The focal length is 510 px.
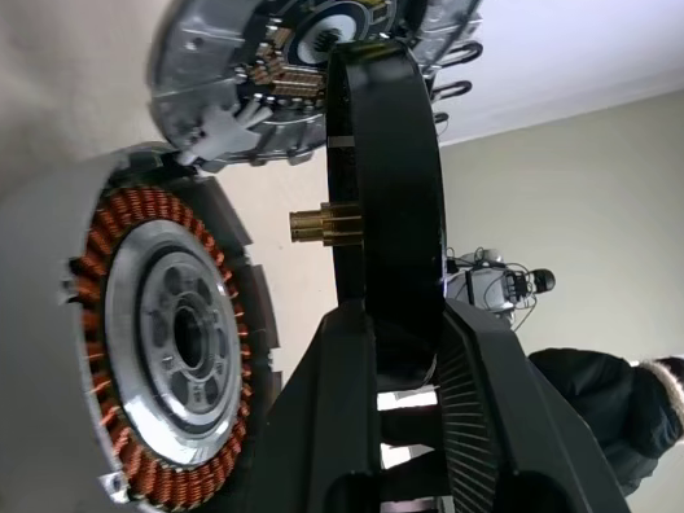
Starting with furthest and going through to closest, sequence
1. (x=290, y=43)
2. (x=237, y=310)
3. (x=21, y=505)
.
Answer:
1. (x=237, y=310)
2. (x=290, y=43)
3. (x=21, y=505)

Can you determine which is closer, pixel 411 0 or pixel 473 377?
pixel 473 377

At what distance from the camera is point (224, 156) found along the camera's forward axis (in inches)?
5.73

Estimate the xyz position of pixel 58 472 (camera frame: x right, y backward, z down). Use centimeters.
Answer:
(-5.0, -8.8, 3.8)

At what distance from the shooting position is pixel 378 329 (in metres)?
0.089

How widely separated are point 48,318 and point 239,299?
90mm

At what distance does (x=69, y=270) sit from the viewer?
9.1cm

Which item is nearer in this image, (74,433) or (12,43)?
(74,433)

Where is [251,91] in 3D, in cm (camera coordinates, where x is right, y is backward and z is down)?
(-2.3, -13.1, -4.2)

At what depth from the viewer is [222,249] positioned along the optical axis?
6.65 inches

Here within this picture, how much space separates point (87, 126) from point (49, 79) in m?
0.016

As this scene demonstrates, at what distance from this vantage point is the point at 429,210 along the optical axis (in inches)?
3.31

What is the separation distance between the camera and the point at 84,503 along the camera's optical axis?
0.300 feet

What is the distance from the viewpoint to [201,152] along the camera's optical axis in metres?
0.138

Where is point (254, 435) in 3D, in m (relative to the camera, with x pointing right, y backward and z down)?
(-0.027, -0.156, 0.056)

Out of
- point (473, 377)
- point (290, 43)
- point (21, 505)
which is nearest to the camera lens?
point (473, 377)

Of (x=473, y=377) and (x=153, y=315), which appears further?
(x=153, y=315)

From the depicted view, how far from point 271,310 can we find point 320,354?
0.347 ft

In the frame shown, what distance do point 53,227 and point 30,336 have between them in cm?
2.0

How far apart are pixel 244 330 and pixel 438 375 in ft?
0.300

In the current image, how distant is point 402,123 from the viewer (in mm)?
89

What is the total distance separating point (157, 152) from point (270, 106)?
0.032m

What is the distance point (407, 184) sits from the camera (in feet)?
0.276
